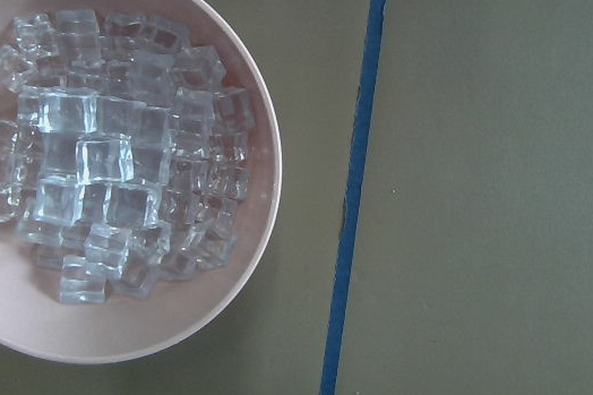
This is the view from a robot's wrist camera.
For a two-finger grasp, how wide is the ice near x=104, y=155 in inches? 1.3
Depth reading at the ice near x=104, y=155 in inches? 11.7
